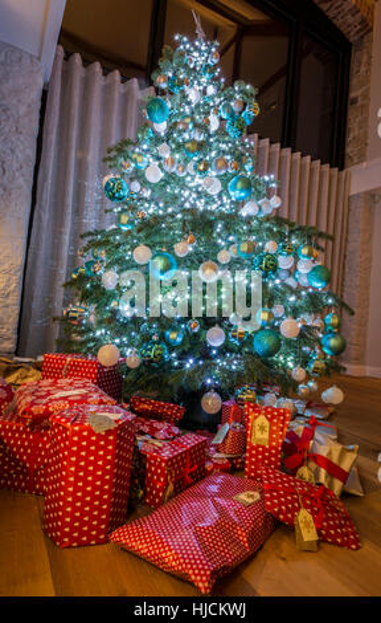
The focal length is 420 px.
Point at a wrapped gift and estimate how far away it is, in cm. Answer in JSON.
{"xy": [201, 530], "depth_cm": 99.6}
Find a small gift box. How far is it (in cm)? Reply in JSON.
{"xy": [87, 473], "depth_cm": 102.0}
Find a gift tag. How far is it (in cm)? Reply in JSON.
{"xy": [306, 532], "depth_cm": 108.0}
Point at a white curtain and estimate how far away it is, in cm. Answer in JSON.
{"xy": [70, 184], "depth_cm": 290.9}
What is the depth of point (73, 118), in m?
2.920
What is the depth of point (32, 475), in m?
1.241
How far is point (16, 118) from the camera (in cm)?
255.8
